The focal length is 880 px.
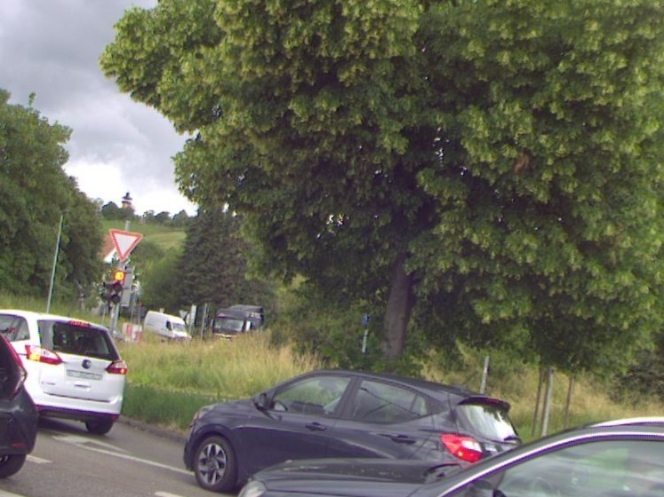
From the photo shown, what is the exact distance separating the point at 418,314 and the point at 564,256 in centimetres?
549

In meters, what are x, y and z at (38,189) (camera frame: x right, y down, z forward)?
(-22.07, -4.31, 65.03)

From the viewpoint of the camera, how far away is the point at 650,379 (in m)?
38.5

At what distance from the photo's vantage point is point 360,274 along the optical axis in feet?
49.6

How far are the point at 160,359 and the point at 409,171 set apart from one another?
60.4ft

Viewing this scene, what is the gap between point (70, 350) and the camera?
42.8ft

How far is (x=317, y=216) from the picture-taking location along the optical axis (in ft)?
46.6

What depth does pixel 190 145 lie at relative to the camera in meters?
14.0

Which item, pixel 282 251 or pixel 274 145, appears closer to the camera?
pixel 274 145

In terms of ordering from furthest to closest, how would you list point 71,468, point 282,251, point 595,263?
point 282,251, point 595,263, point 71,468

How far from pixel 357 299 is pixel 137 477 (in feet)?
22.3

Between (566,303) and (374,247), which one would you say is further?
(374,247)

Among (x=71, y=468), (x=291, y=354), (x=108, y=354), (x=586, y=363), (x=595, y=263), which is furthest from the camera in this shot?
(x=291, y=354)

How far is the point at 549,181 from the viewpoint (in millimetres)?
10647

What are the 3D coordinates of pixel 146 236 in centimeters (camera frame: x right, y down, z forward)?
(-463, -29, 2157)

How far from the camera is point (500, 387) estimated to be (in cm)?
3157

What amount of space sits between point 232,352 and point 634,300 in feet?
68.1

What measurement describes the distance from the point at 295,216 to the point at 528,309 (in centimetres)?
407

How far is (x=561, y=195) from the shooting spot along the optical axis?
11379 mm

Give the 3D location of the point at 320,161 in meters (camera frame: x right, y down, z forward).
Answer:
(-0.17, -1.02, 11.03)

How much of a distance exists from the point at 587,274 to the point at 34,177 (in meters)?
60.0

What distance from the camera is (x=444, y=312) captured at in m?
14.3

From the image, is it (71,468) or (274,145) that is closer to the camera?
(71,468)
